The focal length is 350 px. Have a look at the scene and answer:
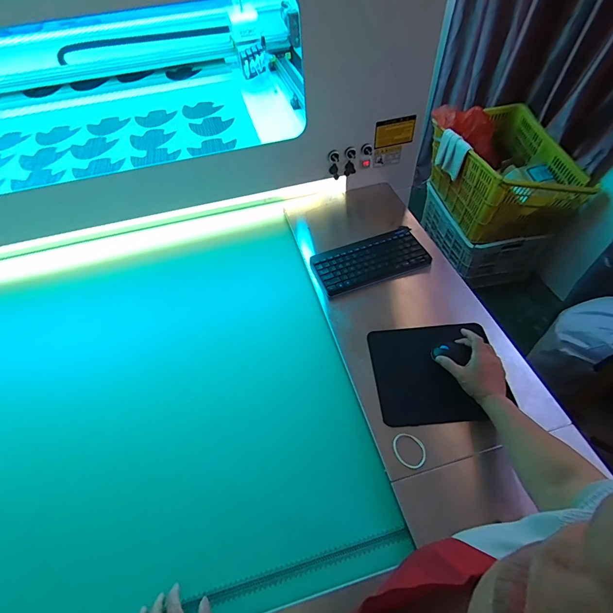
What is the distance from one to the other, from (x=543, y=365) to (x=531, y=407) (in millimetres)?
749

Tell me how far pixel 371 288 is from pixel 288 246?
32.3 centimetres

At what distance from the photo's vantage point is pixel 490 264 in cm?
185.9

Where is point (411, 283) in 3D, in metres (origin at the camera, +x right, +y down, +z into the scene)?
(0.261, -0.057, 0.869)

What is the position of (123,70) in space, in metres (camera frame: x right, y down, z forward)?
(-1.054, -1.360, 2.022)

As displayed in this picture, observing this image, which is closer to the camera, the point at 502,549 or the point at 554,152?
the point at 502,549

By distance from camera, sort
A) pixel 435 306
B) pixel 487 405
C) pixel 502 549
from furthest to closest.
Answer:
pixel 435 306
pixel 487 405
pixel 502 549

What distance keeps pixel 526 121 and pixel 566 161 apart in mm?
292

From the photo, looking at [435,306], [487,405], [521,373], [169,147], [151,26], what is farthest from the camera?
[151,26]

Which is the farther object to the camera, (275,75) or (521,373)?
(275,75)

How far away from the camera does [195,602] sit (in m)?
0.528

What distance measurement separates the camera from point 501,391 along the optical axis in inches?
24.41

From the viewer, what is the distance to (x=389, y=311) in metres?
0.865

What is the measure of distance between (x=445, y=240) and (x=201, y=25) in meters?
1.760

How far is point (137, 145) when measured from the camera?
148.9 cm

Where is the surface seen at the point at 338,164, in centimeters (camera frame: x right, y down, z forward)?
(9.4, -41.8, 103.6)

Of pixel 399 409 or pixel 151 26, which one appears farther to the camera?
pixel 151 26

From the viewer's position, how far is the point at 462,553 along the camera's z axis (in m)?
0.282

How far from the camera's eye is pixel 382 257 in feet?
2.958

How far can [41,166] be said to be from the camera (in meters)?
1.423

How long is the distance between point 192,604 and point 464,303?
0.777 metres

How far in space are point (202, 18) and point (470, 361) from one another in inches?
86.51

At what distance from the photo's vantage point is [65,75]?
6.432ft
